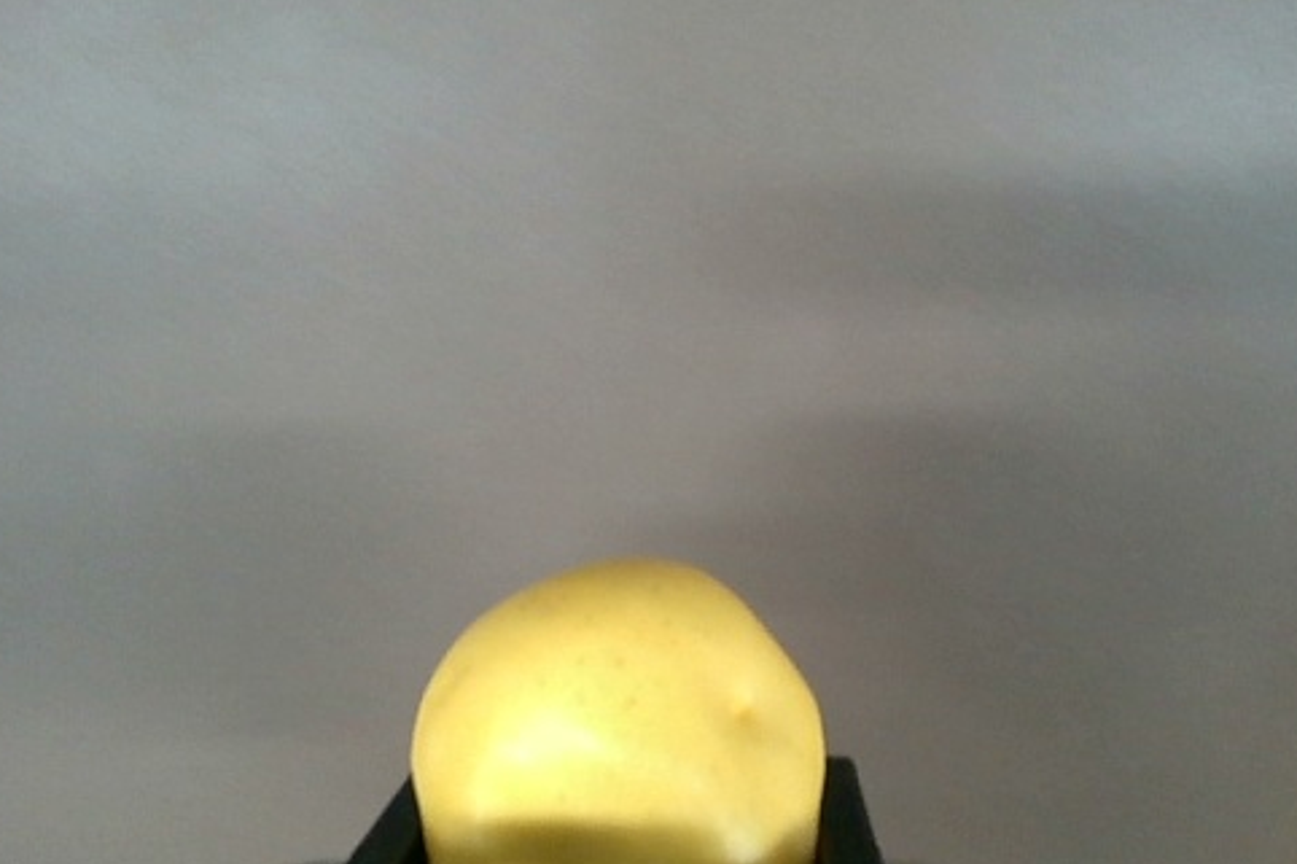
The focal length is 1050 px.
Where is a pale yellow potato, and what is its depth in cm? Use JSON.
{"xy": [617, 752], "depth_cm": 13.3}
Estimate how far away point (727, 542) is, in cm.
29.4
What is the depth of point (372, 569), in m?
0.296
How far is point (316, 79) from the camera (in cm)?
26.3
